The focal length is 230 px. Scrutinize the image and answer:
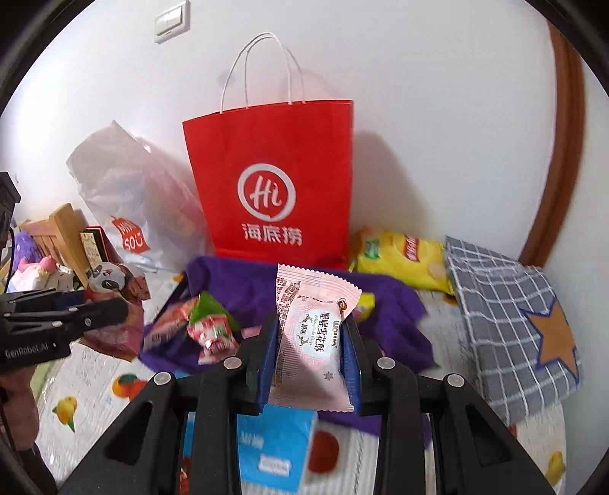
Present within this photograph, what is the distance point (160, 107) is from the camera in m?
0.337

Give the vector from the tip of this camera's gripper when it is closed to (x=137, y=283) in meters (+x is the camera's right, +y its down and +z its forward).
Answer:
(-0.140, -0.017, 0.022)

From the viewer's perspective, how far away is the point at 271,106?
8.77 inches

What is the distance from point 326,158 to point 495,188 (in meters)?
0.360

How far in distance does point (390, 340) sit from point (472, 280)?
0.181 m

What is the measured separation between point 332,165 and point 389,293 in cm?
18.4

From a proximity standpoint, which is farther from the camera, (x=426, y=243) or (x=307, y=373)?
(x=426, y=243)

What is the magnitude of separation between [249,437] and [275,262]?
0.867 feet

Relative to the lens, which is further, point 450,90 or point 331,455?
point 450,90

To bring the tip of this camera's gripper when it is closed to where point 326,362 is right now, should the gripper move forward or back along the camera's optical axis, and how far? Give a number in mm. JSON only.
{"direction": "back", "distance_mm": 34}

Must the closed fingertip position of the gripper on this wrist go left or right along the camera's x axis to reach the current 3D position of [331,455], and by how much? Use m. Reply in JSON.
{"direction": "right", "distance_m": 0.022}

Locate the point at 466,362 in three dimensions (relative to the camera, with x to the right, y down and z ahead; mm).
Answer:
(218, 143, 248)

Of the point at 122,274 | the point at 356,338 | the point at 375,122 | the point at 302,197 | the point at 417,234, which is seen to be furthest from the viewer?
the point at 417,234

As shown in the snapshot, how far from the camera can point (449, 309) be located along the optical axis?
0.321m

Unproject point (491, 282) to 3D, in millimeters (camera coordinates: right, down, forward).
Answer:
(332, 43, 331)

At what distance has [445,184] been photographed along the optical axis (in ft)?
1.195

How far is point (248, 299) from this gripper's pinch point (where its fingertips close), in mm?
245

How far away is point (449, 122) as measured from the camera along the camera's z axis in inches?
11.64

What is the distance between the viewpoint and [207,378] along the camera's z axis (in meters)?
0.068

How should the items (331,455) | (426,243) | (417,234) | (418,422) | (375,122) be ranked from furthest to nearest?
(417,234) → (426,243) → (375,122) → (331,455) → (418,422)

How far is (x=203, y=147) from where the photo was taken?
10.58 inches

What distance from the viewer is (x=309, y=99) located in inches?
12.57

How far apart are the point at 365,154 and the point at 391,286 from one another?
224mm

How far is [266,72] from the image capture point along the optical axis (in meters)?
0.294

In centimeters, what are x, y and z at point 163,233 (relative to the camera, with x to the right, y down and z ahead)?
(-24.7, -4.4, 33.9)

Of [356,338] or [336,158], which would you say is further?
[336,158]

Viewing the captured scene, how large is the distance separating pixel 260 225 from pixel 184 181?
253 millimetres
